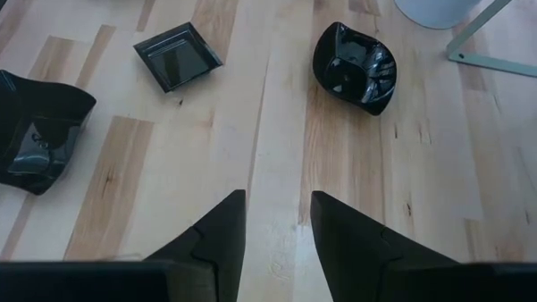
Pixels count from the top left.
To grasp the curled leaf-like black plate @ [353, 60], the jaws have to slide right.
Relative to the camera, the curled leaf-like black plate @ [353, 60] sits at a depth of 29.5 centimetres.
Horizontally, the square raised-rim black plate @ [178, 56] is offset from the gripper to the left.
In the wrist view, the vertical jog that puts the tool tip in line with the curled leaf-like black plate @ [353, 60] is 4.2 centimetres up.
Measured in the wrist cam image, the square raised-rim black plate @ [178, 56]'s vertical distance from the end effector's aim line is 4.6 centimetres up.
